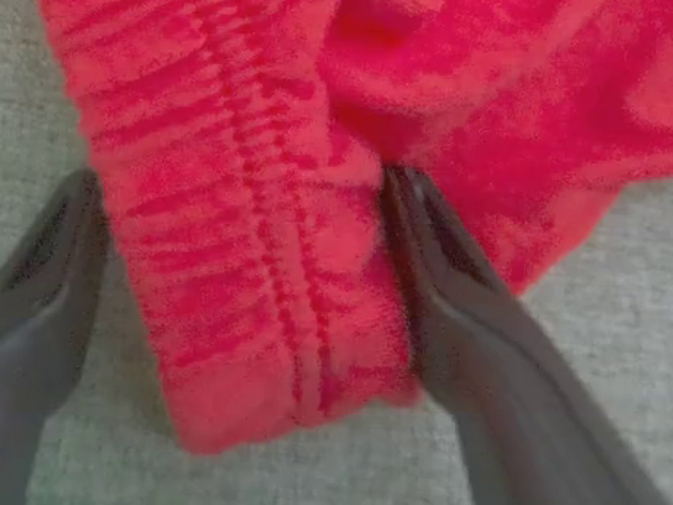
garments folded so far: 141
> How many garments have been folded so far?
141 garments
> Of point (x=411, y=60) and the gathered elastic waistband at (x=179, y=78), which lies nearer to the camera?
gathered elastic waistband at (x=179, y=78)
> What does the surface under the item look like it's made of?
It looks like a woven fabric.
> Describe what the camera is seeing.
A close-up of a garment with a gathered, stitched band between two gripper fingers, lying on a woven-looking surface.
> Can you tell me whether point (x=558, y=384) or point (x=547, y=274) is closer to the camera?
point (x=558, y=384)
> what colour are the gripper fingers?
Dark grey
